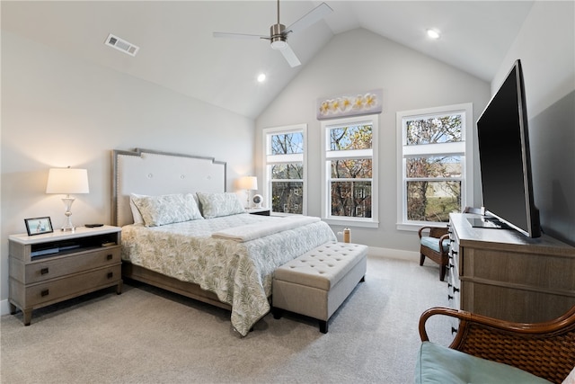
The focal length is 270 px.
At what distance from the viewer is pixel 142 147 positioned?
3.84 metres

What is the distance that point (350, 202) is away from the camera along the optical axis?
5.02m

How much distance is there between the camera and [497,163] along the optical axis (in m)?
1.96

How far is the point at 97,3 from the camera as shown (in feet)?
9.11

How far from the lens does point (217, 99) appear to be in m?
4.89

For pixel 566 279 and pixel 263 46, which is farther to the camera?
pixel 263 46

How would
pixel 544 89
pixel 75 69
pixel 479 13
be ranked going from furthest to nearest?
pixel 75 69, pixel 479 13, pixel 544 89

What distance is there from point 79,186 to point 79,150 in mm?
665

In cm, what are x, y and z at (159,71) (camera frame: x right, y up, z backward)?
(-185, 174, -383)

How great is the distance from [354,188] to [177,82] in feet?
11.5

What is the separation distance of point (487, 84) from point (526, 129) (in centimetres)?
319

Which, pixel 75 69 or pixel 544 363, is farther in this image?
pixel 75 69

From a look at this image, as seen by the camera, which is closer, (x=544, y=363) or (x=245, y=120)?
(x=544, y=363)

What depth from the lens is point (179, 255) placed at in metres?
2.69

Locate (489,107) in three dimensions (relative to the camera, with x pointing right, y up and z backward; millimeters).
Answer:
(1553, 650, -2041)

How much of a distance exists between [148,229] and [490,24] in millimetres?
4212

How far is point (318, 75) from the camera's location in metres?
5.18

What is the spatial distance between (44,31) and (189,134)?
2.06 metres

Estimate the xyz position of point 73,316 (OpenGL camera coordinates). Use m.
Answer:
(-2.05, -1.19, -2.54)

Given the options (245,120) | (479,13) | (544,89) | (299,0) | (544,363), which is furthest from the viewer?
(245,120)

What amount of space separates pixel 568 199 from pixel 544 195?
39 centimetres

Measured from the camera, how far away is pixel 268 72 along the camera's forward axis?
4965 millimetres

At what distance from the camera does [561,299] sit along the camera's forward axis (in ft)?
4.40
